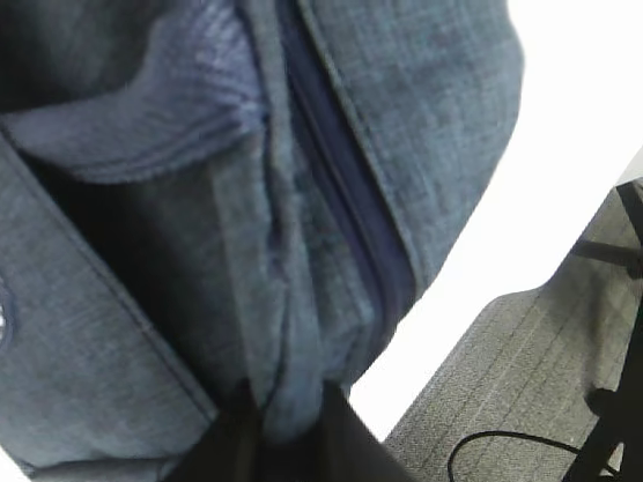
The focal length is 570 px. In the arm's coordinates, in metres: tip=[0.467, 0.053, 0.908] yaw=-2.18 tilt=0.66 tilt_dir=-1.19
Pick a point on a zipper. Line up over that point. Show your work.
Zipper: at (335, 156)
Where the gripper would land: (154, 389)
Offset right in the picture ≈ 0.003 m
Offset up in the picture ≈ 0.053 m
Picture right, in the arm's axes = (cos(yaw), sin(yaw)) = (cos(-2.18), sin(-2.18)) = (-0.572, -0.820)
Picture up, in the arm's axes = (-sin(yaw), cos(yaw)) = (0.820, -0.572)
Move = offset right × picture right + offset up × picture up = 0.003 × (-0.572, -0.820) + 0.053 × (0.820, -0.572) = (0.042, -0.033) m
Target = tip + move = (0.467, 0.053) + (0.042, -0.033) = (0.509, 0.020) m
Distance to move = √(0.042² + (-0.033)²) = 0.053 m
Lined up before moving (within 0.02 m)? 0.053 ≥ 0.02, so no
